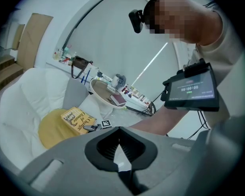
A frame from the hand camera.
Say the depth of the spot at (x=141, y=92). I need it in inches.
The camera sees the spot at (x=141, y=92) at a depth of 76.4 inches.

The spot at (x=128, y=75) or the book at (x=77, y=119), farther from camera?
Between the book at (x=77, y=119) and the spot at (x=128, y=75), the one that lies farther from the camera is the spot at (x=128, y=75).

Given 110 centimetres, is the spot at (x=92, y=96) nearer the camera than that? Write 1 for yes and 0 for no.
1

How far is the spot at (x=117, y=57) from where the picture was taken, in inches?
From where the picture was taken, the spot at (x=117, y=57) is about 43.8 inches away.

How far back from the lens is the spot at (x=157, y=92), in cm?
The spot at (x=157, y=92) lies at roughly 222.5 centimetres from the camera.

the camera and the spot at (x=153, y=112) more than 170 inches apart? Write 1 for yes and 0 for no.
0

